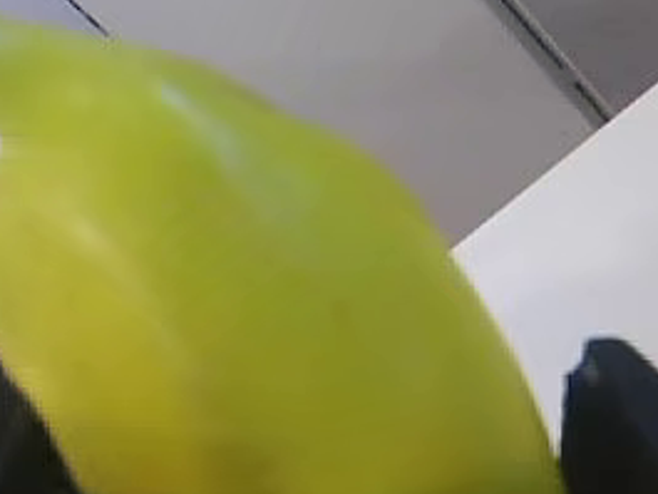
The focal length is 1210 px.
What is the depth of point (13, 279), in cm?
9.7
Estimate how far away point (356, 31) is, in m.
1.307
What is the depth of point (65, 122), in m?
0.098
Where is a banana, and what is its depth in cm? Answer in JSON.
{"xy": [249, 371], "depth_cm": 9.2}
